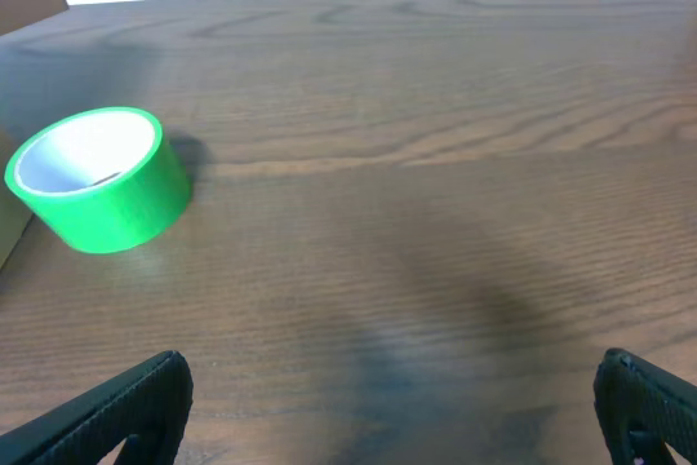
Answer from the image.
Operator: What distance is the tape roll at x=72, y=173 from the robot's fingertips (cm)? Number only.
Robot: 30.6
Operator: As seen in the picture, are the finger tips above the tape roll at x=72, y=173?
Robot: no
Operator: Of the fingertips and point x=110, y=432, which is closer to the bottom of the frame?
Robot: point x=110, y=432
